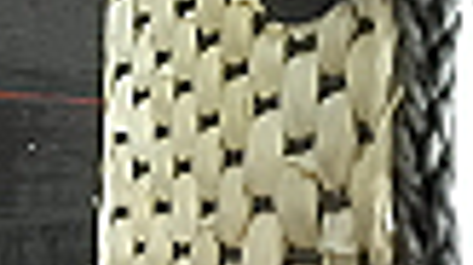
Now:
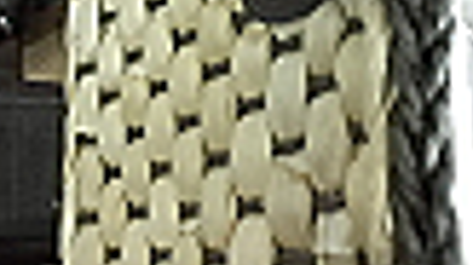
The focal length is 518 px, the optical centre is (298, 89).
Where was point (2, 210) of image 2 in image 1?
[52, 205]
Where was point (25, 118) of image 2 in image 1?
[72, 117]
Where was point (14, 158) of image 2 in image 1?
[62, 156]
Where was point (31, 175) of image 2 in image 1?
[78, 172]
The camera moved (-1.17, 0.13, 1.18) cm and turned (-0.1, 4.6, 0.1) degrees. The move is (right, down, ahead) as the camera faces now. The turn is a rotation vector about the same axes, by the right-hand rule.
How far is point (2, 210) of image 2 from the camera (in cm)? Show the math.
In image 1: (52, 205)
Lens distortion: small
Without the rotation = (52, 205) rotated by (0.1, -4.6, -0.1) degrees = (-1, 210)
Shift in x = -1 − 2 = -3 px, too small to triangulate
Estimated depth ≈ 92.9 cm
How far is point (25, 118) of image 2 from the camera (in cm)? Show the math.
In image 1: (72, 117)
Lens distortion: small
Without the rotation = (72, 117) rotated by (0.1, -4.6, -0.1) degrees = (21, 118)
Shift in x = 21 − 25 = -4 px, too small to triangulate
Estimated depth ≈ 100.4 cm
